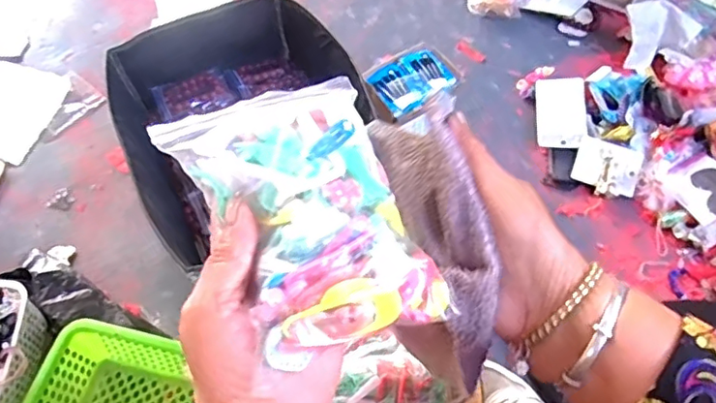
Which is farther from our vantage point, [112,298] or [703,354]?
[112,298]

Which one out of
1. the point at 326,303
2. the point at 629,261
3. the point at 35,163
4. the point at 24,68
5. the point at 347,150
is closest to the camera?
the point at 326,303

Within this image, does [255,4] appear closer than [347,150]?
No

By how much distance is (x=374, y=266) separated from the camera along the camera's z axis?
0.881ft

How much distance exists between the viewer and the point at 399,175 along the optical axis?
34.3 centimetres

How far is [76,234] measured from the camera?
0.931 meters

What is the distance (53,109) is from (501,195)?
99.7 centimetres

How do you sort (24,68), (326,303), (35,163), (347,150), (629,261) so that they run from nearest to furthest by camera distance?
1. (326,303)
2. (347,150)
3. (629,261)
4. (35,163)
5. (24,68)

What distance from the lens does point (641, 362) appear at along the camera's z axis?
0.268 meters

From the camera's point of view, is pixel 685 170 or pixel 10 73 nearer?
pixel 685 170

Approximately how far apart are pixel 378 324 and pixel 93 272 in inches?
29.94

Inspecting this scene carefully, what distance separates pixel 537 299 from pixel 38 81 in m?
1.095

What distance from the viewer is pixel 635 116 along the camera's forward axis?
979mm

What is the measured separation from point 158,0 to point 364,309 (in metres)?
1.135

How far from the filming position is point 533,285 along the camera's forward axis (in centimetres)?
29.6

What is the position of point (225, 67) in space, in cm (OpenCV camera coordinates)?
(-22.7, -23.1, 98.9)

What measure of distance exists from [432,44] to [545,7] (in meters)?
0.252

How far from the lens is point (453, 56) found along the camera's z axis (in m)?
1.100

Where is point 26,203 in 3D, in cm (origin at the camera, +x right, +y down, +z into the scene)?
(-55.3, 0.4, 95.9)

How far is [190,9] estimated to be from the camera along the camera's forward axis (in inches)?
47.05

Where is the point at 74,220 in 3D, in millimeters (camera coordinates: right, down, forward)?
(-468, 31, 950)

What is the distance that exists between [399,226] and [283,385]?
0.093 m

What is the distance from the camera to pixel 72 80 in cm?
109.2
